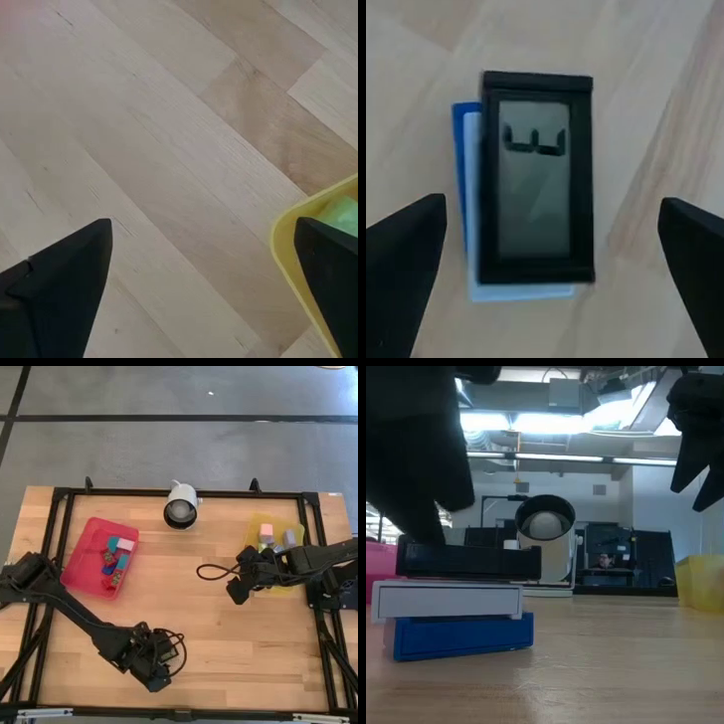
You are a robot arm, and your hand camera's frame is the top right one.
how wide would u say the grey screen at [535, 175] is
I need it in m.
0.022 metres.
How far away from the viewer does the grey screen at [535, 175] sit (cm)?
12.0 centimetres.
